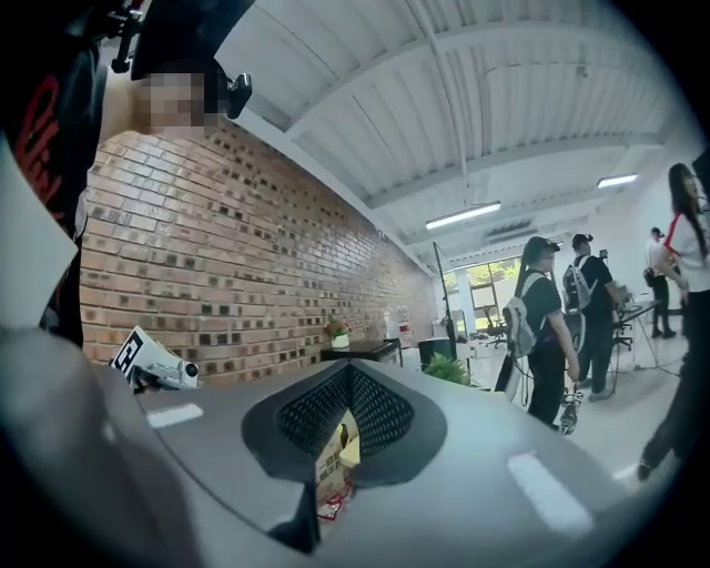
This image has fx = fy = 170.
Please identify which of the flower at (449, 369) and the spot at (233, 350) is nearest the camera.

the flower at (449, 369)

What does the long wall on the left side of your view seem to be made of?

It seems to be made of bricks.

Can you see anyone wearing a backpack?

Yes, on the right.

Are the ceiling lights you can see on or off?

They are on.

